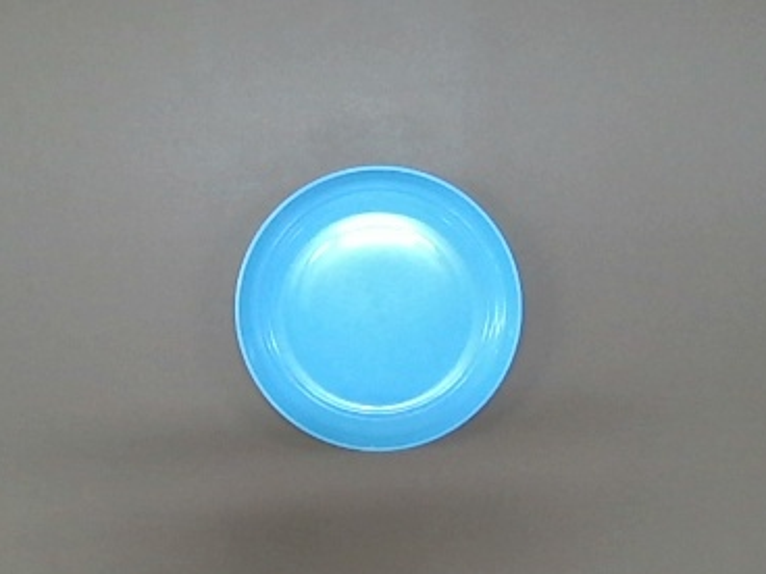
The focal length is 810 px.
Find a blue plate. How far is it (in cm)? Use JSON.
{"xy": [377, 288], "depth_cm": 57.3}
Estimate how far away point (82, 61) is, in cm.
56.5
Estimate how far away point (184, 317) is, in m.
0.58
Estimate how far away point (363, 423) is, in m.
0.58
